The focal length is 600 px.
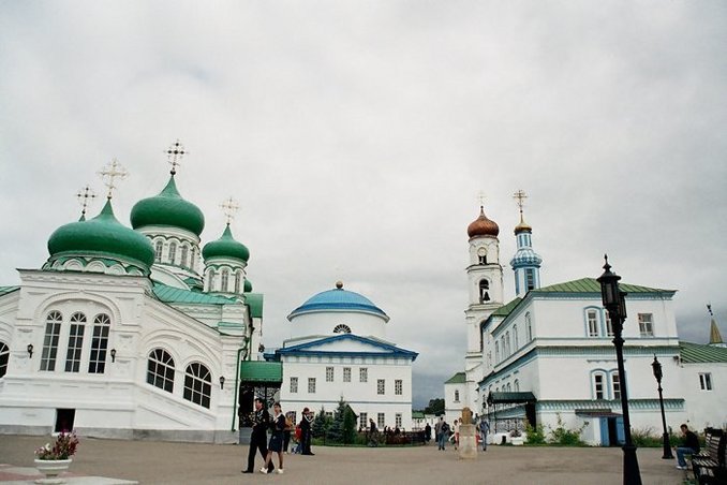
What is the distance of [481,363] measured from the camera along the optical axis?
2302 inches

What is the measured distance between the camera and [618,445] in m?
28.2

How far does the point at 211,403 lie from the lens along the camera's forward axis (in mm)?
28734

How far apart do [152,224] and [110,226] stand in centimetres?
1060

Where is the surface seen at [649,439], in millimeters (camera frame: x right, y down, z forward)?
(13674, 9415, 28656)

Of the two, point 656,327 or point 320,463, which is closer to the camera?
point 320,463

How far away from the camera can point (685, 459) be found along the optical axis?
14203 millimetres

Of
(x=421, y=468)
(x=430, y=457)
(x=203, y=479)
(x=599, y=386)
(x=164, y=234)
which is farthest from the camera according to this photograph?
(x=164, y=234)

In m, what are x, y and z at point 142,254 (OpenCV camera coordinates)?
(-10.77, 0.60, 29.12)

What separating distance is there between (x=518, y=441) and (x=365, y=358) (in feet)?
53.0

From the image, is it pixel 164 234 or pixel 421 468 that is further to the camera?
pixel 164 234

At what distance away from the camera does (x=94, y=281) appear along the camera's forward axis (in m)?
26.6

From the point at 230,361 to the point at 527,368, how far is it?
55.9ft

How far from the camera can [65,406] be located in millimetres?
25156

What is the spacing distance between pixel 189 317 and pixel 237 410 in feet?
17.9

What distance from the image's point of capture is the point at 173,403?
2717cm

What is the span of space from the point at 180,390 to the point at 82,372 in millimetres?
4392

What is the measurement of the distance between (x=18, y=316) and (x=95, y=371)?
402cm

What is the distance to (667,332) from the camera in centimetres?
3241

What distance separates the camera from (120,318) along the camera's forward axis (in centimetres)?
2664

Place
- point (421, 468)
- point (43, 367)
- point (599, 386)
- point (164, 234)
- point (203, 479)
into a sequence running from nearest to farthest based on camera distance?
point (203, 479) → point (421, 468) → point (43, 367) → point (599, 386) → point (164, 234)

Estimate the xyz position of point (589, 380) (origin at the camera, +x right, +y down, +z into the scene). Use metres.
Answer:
(11.97, 7.31, 31.77)

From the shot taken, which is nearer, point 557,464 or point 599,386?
point 557,464
